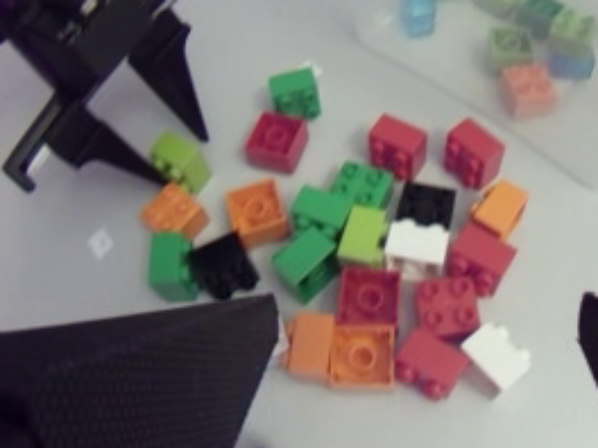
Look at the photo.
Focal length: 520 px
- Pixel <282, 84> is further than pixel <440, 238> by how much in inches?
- 2.9 inches
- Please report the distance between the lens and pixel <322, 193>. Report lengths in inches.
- 11.5 inches
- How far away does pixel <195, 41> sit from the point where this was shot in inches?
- 16.8 inches
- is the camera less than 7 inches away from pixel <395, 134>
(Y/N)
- N
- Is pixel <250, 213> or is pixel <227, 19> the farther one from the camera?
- pixel <227, 19>
